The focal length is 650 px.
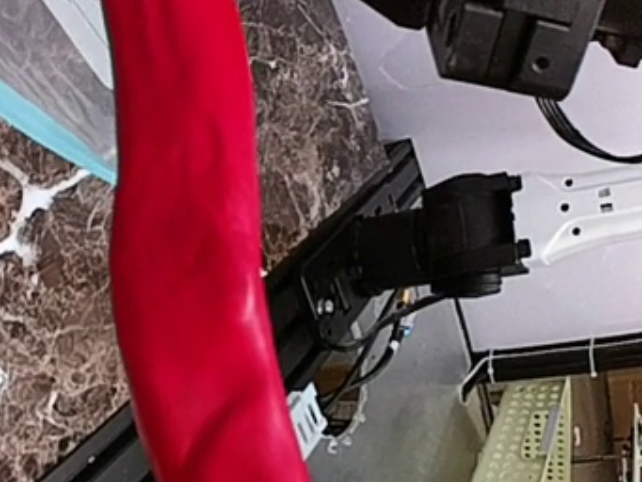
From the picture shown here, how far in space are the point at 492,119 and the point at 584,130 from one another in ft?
0.335

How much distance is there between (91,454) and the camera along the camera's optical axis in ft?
0.931

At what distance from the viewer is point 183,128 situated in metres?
0.086

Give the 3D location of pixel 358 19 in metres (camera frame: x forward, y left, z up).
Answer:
(0.686, -0.045, 0.243)

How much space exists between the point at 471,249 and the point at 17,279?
304mm

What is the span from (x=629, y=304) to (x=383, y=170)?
325 millimetres

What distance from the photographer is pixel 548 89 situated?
0.126 metres

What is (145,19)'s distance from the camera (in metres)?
0.087

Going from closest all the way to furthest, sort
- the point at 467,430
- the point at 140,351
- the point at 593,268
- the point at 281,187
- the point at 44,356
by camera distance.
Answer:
the point at 140,351, the point at 44,356, the point at 281,187, the point at 593,268, the point at 467,430

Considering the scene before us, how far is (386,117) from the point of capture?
2.370 ft

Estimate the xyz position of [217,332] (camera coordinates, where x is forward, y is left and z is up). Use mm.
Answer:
(84, 14, -12)

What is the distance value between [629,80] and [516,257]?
0.299m

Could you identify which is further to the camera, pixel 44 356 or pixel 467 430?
pixel 467 430

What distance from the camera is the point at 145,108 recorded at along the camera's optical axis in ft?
0.284

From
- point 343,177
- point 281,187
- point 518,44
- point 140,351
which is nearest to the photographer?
point 140,351

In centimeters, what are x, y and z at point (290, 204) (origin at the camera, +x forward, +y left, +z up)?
(47.6, 2.2, 2.7)

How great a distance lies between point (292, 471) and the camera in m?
0.085

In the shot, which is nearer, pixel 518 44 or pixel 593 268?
pixel 518 44

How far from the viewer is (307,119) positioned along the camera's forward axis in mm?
518

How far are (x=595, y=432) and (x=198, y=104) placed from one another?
15.000 ft

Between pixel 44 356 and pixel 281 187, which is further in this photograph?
pixel 281 187

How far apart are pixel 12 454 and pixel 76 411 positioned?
0.041 m

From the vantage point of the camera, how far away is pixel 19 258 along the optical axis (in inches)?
10.52
